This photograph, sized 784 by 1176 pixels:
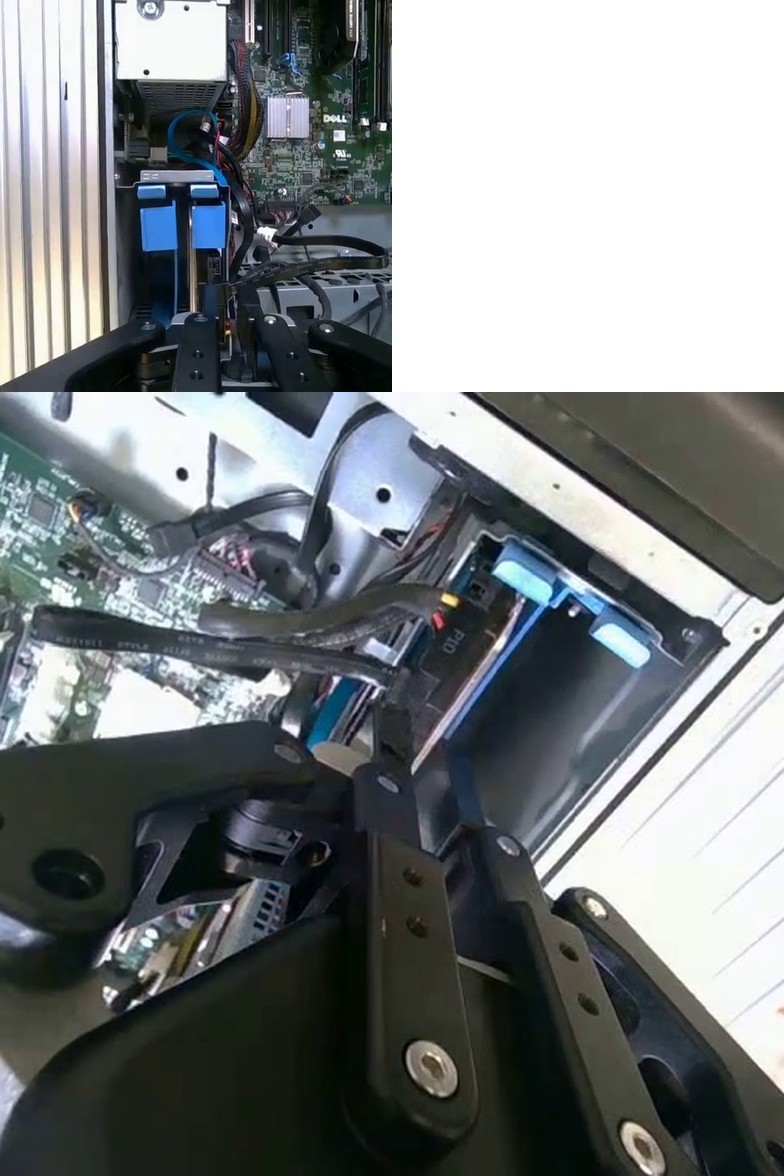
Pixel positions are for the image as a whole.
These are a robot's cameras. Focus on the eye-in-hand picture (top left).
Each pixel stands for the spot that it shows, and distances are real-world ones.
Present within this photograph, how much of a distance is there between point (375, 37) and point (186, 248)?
299mm

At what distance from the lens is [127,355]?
0.311 ft

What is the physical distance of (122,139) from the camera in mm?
202

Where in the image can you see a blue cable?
(186, 131)

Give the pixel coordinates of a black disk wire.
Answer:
(324,242)

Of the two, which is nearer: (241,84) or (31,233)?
(241,84)

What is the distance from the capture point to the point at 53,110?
338 mm

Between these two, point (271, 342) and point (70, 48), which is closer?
point (271, 342)

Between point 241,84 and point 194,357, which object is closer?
point 194,357

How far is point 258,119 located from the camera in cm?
25.9

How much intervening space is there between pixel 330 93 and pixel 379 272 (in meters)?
0.19

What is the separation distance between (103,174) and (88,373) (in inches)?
4.45

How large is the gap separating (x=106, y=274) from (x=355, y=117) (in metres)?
0.29

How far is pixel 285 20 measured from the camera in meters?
0.33

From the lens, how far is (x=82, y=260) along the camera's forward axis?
1.132ft

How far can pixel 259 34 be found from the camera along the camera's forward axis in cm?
32.3

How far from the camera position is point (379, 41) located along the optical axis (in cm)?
33.0

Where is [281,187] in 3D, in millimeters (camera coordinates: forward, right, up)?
(336, 89, 9)

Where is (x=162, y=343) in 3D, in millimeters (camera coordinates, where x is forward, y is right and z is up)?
(105, -11, -48)
